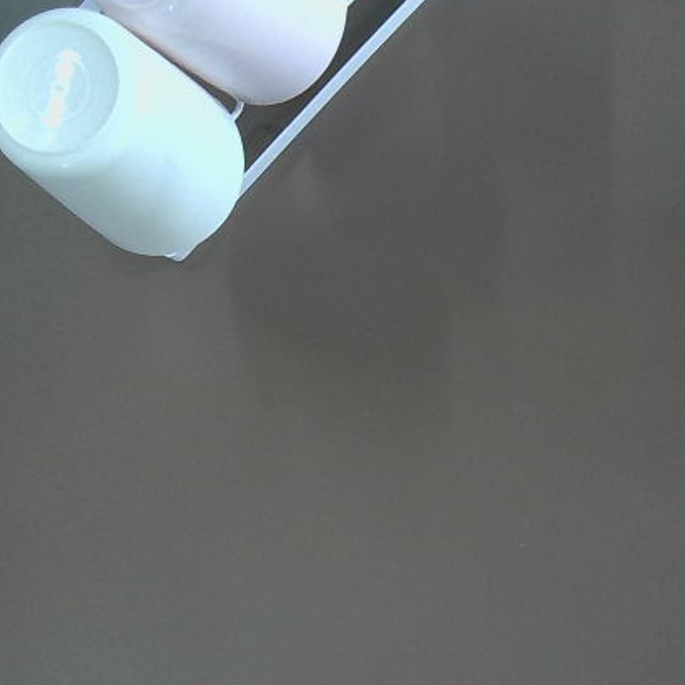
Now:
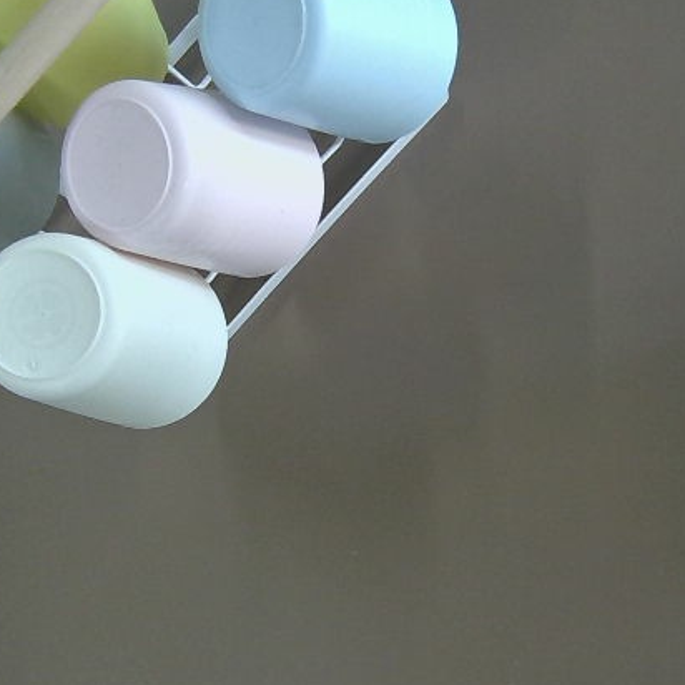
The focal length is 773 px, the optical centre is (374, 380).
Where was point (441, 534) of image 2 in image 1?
[453, 395]
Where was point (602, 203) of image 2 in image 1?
[627, 59]
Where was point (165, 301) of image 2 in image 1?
[183, 98]
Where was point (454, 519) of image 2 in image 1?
[467, 380]
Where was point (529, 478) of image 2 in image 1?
[545, 338]
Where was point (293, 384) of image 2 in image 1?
[306, 242]
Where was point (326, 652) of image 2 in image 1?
[334, 513]
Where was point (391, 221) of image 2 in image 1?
[410, 76]
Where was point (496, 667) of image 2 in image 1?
[506, 529]
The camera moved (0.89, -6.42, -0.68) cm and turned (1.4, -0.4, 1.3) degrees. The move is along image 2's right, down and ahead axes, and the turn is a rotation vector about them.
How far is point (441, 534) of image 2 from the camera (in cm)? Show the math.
Same point in image 1: (453, 395)
Lens distortion: small
With the camera's turn undone = (453, 395) rotated by (-1.4, 0.4, -1.3) degrees = (459, 412)
Parallax in y = 412 − 534 = -122 px
Pixels from centre = 412 − 380 = 32 px
Depth = (focal length × move down − pixels from centre × move ahead) / parallax = (773 × (-6.42) − 32 × (-0.68)) / (-122) = (-4962.66 − (-21.76)) / (-122) = -4940.9 / (-122) = 40.5 cm
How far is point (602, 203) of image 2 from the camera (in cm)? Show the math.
Same point in image 1: (627, 59)
Lens distortion: small
With the camera's turn undone = (627, 59) rotated by (-1.4, 0.4, -1.3) degrees = (623, 75)
Parallax in y = 75 − 203 = -128 px
Pixels from centre = 75 − 380 = -305 px
Depth = (focal length × move down − pixels from centre × move ahead) / parallax = (773 × (-6.42) − (-305) × (-0.68)) / (-128) = (-4962.66 − 207.4) / (-128) = -5170.06 / (-128) = 40.4 cm
